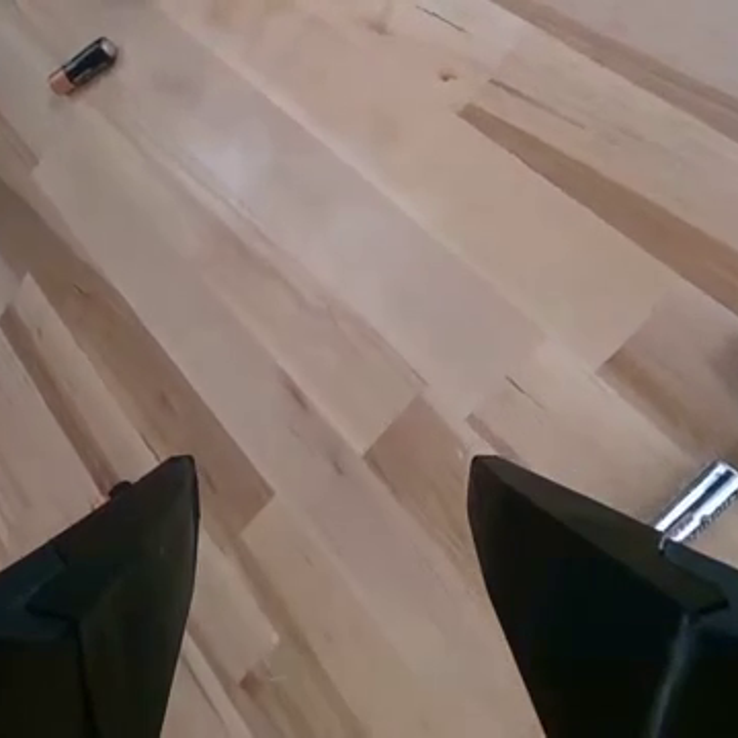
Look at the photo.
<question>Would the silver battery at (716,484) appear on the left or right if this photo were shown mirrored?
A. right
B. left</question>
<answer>B. left</answer>
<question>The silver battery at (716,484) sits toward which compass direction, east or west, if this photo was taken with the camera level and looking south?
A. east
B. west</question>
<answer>B. west</answer>
